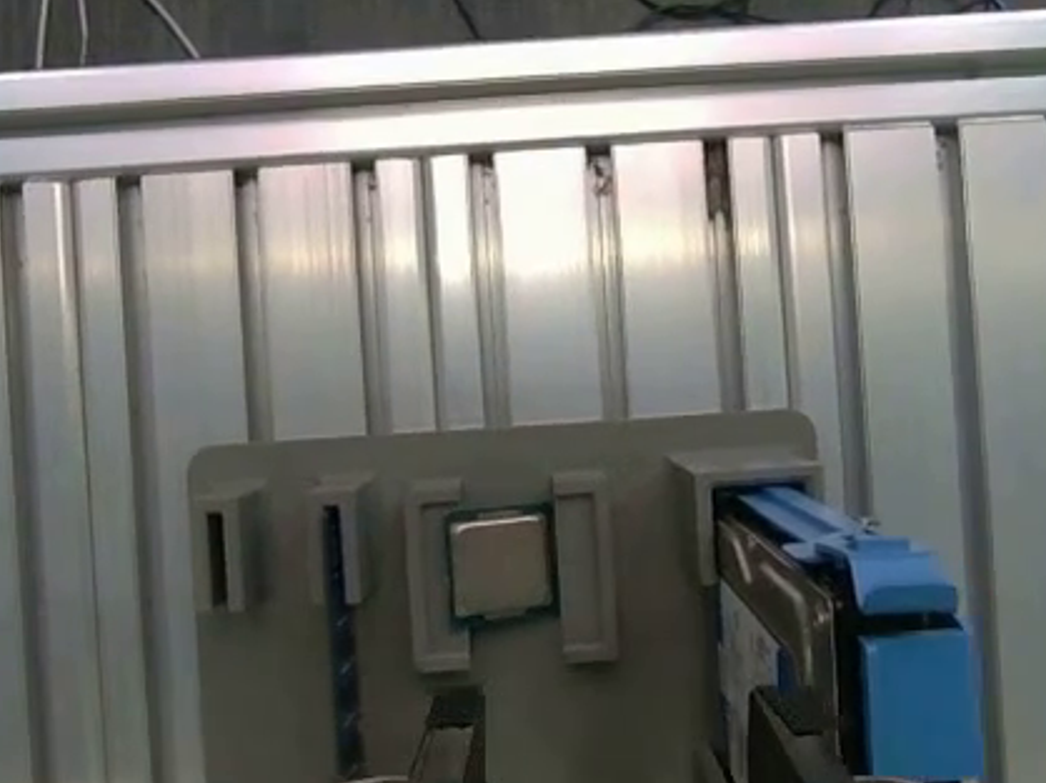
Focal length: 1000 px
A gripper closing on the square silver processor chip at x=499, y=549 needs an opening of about 3.1 cm.
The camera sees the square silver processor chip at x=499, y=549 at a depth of 31.7 cm.
